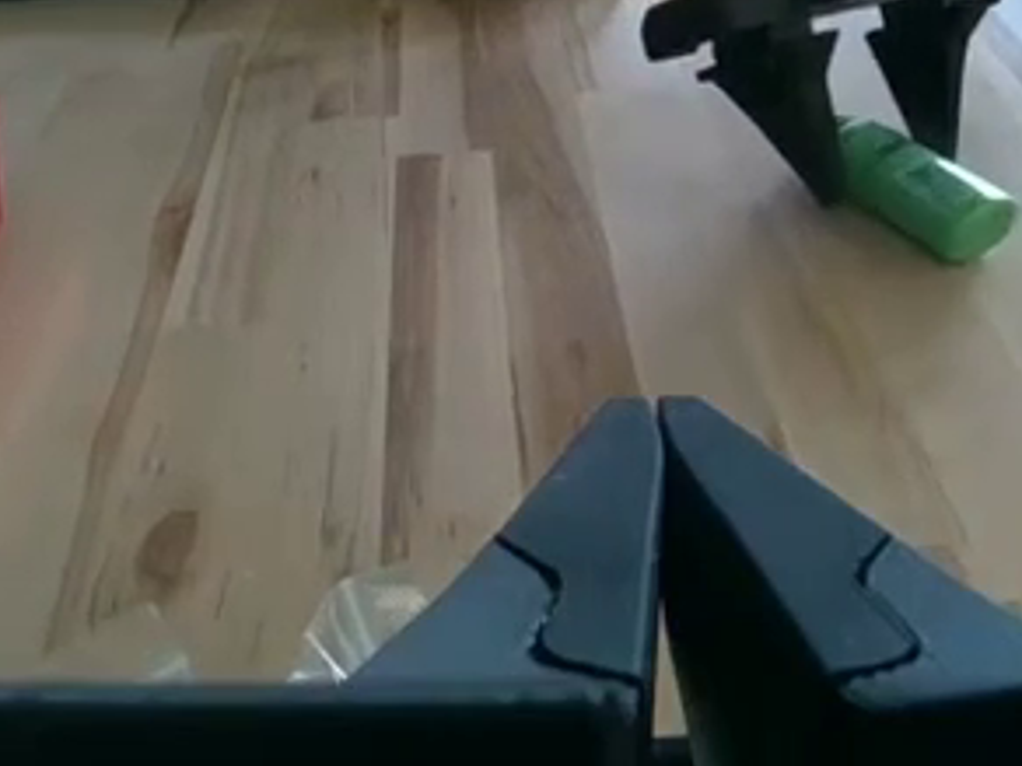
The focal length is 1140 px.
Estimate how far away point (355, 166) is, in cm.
52.3
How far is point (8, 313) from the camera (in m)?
0.440
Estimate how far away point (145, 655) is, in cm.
31.5
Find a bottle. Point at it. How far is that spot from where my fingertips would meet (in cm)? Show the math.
Where the fingertips would meet: pixel (671, 433), depth ≈ 10.9 cm
Bottle: pixel (925, 190), depth ≈ 45.0 cm
Forward = object depth - fingertip depth = 45.0 - 10.9 = 34.1 cm
Right of the fingertips ≈ 13.4 cm
Down from the fingertips ≈ -3.8 cm
Distance = √(forward² + right² + down²) = √(34.1² + 13.4² + (-3.8)²) = 36.8 cm
